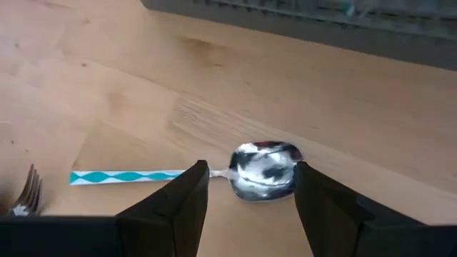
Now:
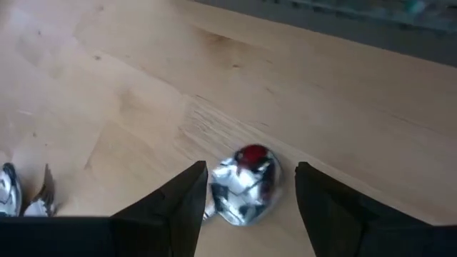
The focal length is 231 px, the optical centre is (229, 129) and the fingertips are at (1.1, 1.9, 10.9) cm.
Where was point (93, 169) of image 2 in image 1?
[81, 167]
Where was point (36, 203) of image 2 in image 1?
[16, 208]
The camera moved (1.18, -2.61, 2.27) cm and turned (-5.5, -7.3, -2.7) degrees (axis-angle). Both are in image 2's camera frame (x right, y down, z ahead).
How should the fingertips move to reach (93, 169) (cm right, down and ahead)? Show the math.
Match in image 1: (81, 167)
Lens distortion: small
Corrected for the turn = (81, 167) rotated by (5.5, 7.3, 2.7) degrees = (120, 137)
Parallax in y = 137 - 169 = -32 px
Pixels from centre = 137 - 129 = 8 px
Depth = (focal length × move down - pixels from centre × move ahead) / parallax = (231 × (-2.61) - 8 × 2.27) / (-32) = (-602.91 - 18.16) / (-32) = -621.07 / (-32) = 19.4 cm
Right of the camera ≈ -11.6 cm
Down from the camera ≈ 3.4 cm
Offset = (right, down, depth) - fingertips = (-11.6, 3.4, 19.4) - (1.1, 1.9, 10.9) = (-12.7, 1.5, 8.5) cm
If I closed now, would that point be between the fingertips? no
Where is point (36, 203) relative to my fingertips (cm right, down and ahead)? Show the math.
Match in image 1: (16, 208)
Lens distortion: small
Corrected for the turn = (16, 208) rotated by (5.5, 7.3, 2.7) degrees = (67, 169)
Parallax in y = 169 - 203 = -34 px
Pixels from centre = 169 - 129 = 40 px
Depth = (focal length × move down - pixels from centre × move ahead) / parallax = (231 × (-2.61) - 40 × 2.27) / (-34) = (-602.91 - 90.8) / (-34) = -693.71 / (-34) = 20.4 cm
Right of the camera ≈ -17.3 cm
Down from the camera ≈ 6.6 cm
Offset = (right, down, depth) - fingertips = (-17.3, 6.6, 20.4) - (1.1, 1.9, 10.9) = (-18.4, 4.7, 9.5) cm
If I closed now, would that point be between the fingertips? no
